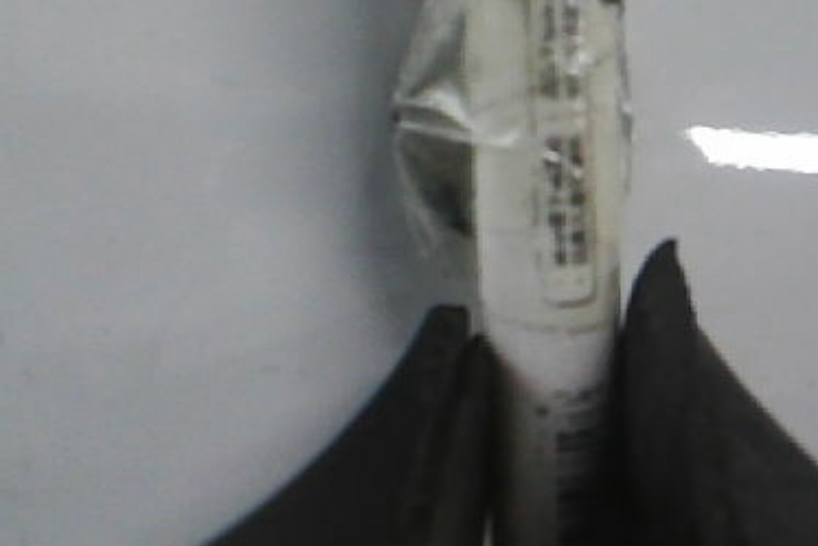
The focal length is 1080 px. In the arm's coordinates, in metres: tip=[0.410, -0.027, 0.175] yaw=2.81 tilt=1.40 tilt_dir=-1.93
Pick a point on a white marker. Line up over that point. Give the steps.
White marker: pixel (551, 215)
Spot straight below the gripper: (559, 453)
Offset right in the image ~ -0.006 m
Offset up in the image ~ 0.000 m
Image right, in the arm's axes = (cos(yaw), sin(yaw)) = (cos(2.81), sin(2.81)) = (-0.946, 0.326)
Image up, in the arm's axes = (-sin(yaw), cos(yaw)) = (-0.326, -0.946)
Move = offset right * image right + offset up * image up = -0.006 * (-0.946, 0.326) + 0.000 * (-0.326, -0.946) = (0.006, -0.002) m
Goal = tip + move = (0.410, -0.027) + (0.006, -0.002) = (0.416, -0.029) m
Length of the move = sqrt(0.006**2 + (-0.002)**2) = 0.006 m
Lined up before the move (within 0.02 m)? 0.006 < 0.02, so yes
